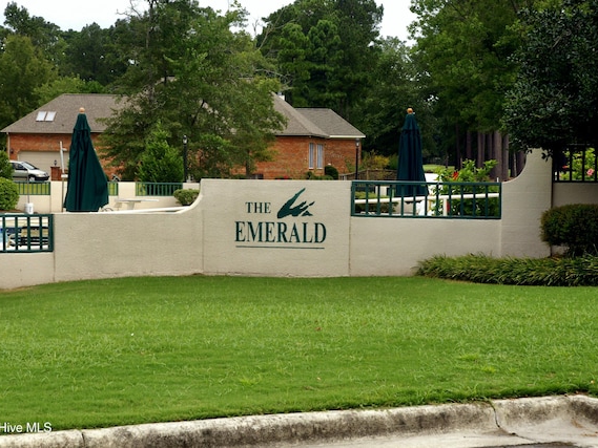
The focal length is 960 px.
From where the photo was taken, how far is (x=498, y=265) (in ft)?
50.1

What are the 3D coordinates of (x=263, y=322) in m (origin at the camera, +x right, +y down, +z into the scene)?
(-0.40, 1.10, 10.72)

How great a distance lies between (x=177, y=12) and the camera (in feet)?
154

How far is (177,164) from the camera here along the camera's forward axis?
128 feet

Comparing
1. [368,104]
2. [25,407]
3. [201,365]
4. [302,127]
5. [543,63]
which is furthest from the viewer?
[368,104]

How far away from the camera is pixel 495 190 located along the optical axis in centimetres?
1699

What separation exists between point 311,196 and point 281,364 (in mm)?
8721

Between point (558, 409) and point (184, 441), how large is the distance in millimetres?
2906

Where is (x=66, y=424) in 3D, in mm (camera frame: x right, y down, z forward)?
(-1608, 1390, 6649)

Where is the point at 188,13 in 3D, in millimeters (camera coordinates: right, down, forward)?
(-5559, -10642, 48430)

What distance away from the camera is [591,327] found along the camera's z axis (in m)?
10.0

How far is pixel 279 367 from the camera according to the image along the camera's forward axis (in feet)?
27.3

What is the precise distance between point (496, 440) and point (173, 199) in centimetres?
3027

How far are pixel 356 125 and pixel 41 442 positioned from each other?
73952 millimetres

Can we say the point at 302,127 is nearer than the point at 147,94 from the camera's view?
No

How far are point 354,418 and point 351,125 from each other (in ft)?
219

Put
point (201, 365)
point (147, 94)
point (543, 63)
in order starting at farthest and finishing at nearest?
point (147, 94) > point (543, 63) > point (201, 365)

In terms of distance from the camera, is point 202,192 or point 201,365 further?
point 202,192

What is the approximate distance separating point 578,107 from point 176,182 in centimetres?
2610

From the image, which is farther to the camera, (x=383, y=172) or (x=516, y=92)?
(x=383, y=172)

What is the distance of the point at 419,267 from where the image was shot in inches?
656

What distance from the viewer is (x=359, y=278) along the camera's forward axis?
16.4m

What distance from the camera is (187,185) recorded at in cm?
3663
